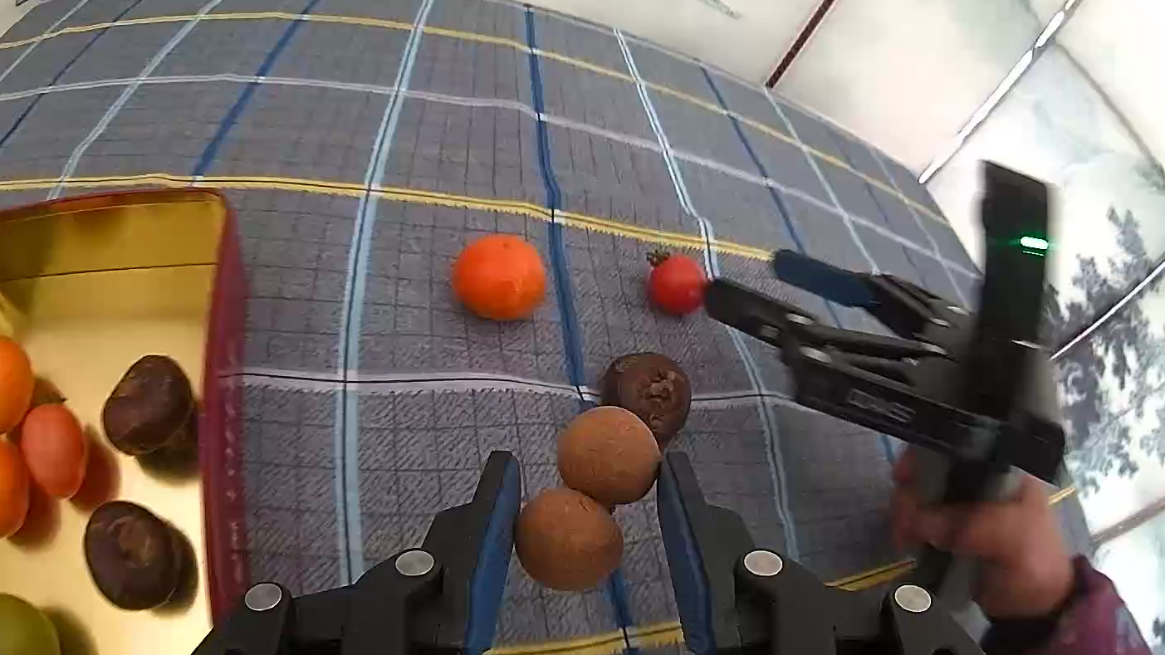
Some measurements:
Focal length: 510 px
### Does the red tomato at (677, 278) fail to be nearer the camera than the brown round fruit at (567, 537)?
Yes.

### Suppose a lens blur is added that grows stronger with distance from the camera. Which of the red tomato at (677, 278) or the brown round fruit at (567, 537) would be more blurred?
The red tomato.

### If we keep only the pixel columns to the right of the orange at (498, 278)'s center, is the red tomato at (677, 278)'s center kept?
Yes.

